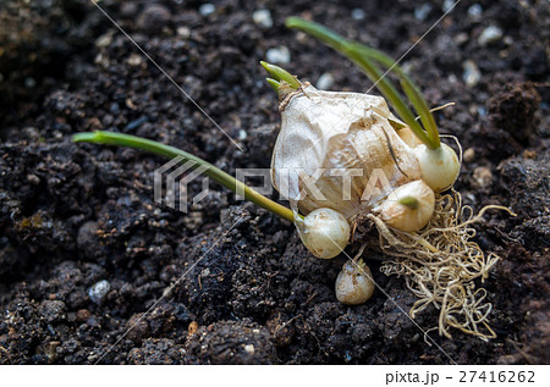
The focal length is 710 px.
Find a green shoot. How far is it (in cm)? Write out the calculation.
Location: (187, 158)
Edges: (80, 133), (292, 214)
Span in the image = √((292 − 80)² + (214 − 133)²) = 227 px
Physical span ≈ 4.8 cm
Distance = focal length × physical span / span in the image = 710 × 4.8 / 227 = 15.0 cm
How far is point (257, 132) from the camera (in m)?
0.190
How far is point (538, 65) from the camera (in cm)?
21.5
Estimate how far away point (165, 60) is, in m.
0.211
